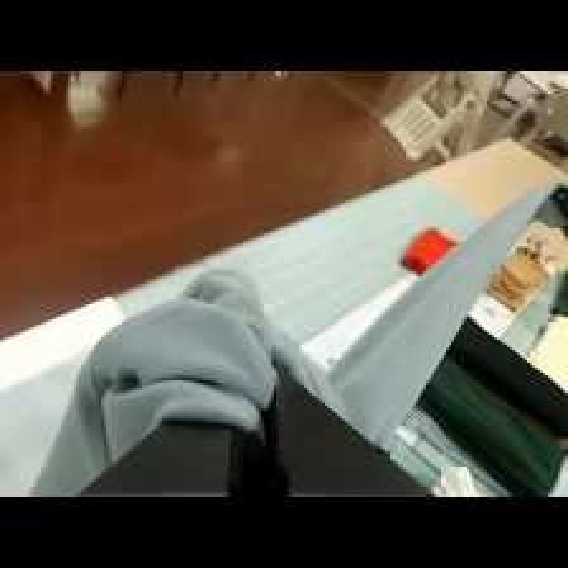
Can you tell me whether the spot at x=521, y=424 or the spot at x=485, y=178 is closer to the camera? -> The spot at x=521, y=424.
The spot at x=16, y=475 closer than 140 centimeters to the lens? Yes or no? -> Yes.
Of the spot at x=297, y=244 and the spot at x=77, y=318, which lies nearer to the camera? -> The spot at x=77, y=318.
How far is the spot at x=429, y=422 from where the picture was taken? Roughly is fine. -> 109 centimeters.
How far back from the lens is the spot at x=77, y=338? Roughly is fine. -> 96 centimeters.
